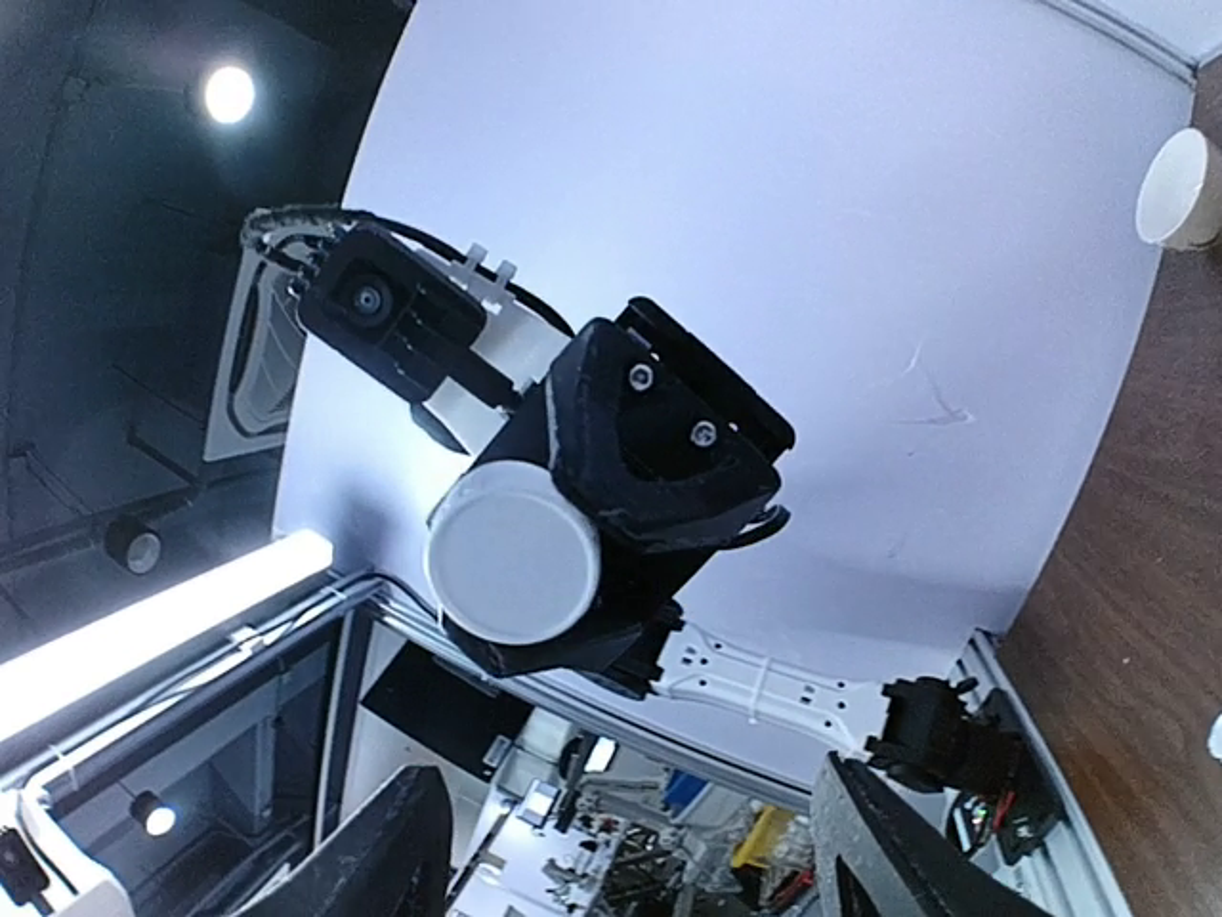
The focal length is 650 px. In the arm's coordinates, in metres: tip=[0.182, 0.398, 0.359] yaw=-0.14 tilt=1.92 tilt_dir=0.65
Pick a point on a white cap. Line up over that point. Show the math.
White cap: pixel (510, 554)
Spot straight below the gripper: (824, 879)
Offset right in the image ~ 0.027 m (measured parallel to the ground, though from here the point appears left of the landing spot)
Offset up in the image ~ -0.007 m (measured parallel to the ground, though from here the point appears above the landing spot)
Image right, in the arm's axes = (cos(yaw), sin(yaw)) = (cos(-0.14), sin(-0.14)) = (0.990, -0.140)
Image up, in the arm's axes = (-sin(yaw), cos(yaw)) = (0.140, 0.990)
Move = offset right * image right + offset up * image up = 0.027 * (0.990, -0.140) + (-0.007) * (0.140, 0.990) = (0.026, -0.011) m
Goal = tip + move = (0.182, 0.398) + (0.026, -0.011) = (0.208, 0.387) m
Length of the move = sqrt(0.026**2 + (-0.011)**2) = 0.028 m
Lined up to begin with (within 0.02 m)? 0.028 >= 0.02, so no
